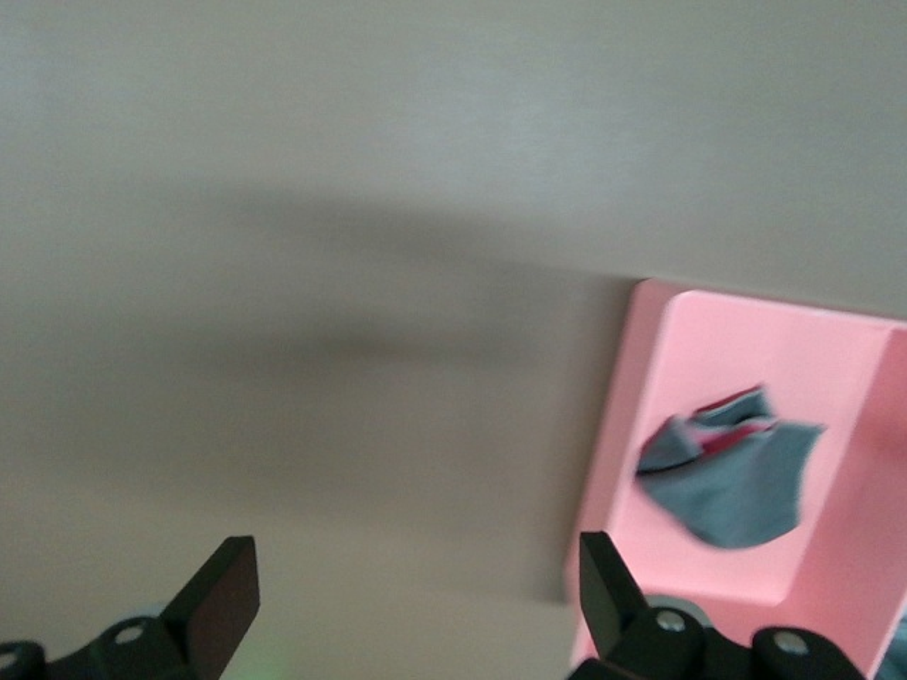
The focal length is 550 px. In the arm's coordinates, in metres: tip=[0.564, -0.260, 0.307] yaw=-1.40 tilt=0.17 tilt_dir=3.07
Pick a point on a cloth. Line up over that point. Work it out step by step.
Cloth: at (723, 468)
Going straight down, the gripper lands at: (455, 311)
Error right in the picture ≈ 0.221 m
Error up in the picture ≈ -0.124 m
Picture right, in the arm's axes = (cos(yaw), sin(yaw)) = (cos(-1.40), sin(-1.40)) = (0.170, -0.985)
Picture up, in the arm's axes = (-sin(yaw), cos(yaw)) = (0.985, 0.170)
Move = error right × picture right + error up × picture up = 0.221 × (0.170, -0.985) + (-0.124) × (0.985, 0.170) = (-0.085, -0.239) m
Goal = tip + move = (0.564, -0.260) + (-0.085, -0.239) = (0.479, -0.499) m
Length of the move = √((-0.085)² + (-0.239)²) = 0.254 m
Lined up before moving (within 0.02 m)? 0.254 ≥ 0.02, so no
